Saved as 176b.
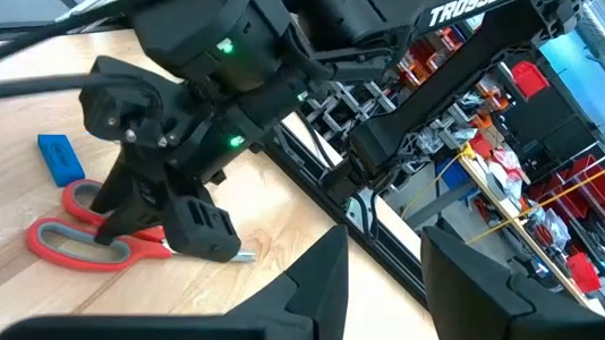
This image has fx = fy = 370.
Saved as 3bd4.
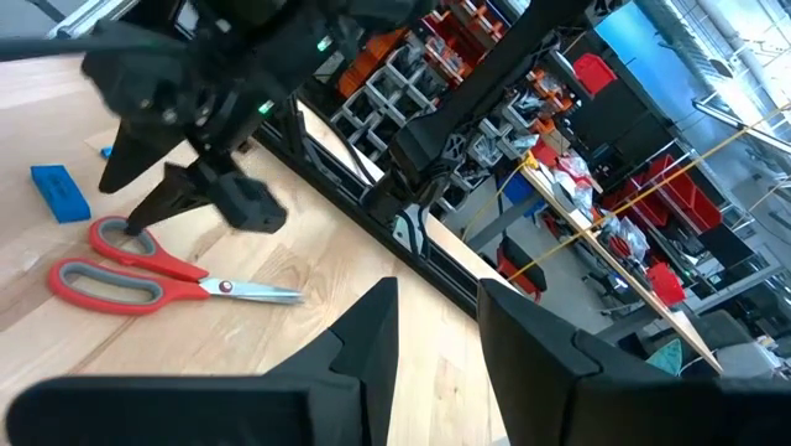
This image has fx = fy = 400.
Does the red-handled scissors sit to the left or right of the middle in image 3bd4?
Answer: left
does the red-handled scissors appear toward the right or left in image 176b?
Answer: left
